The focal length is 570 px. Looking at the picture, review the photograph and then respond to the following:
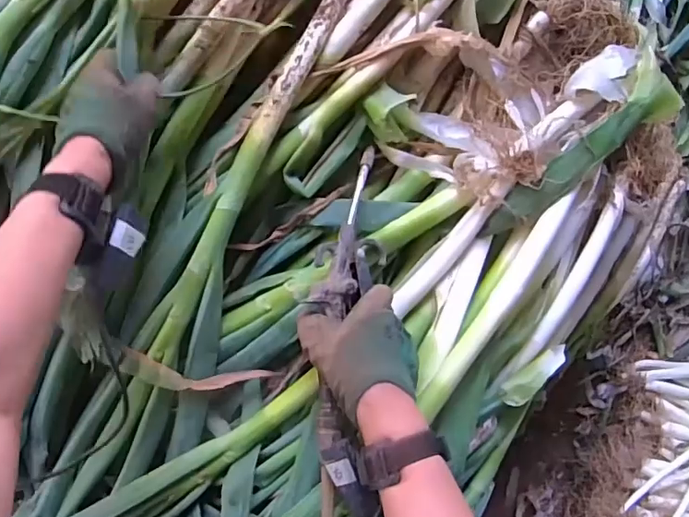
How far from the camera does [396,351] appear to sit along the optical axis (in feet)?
1.528

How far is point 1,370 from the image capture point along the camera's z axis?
0.257 meters

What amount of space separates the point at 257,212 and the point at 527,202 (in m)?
0.272

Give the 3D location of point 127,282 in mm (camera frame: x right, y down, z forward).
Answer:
(-214, 23, 532)

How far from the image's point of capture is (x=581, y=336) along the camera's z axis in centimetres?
72.7

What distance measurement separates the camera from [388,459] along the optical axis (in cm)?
40.7

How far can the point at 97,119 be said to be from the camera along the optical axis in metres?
0.383

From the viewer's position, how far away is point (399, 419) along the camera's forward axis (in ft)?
1.387

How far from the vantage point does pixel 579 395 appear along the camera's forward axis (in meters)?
1.090

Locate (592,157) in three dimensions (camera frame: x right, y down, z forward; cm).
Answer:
(26.2, -10.3, 54.1)

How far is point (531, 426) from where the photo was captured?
1.118m

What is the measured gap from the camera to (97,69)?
1.360ft

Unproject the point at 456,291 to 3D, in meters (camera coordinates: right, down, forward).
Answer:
(0.111, 0.030, 0.550)
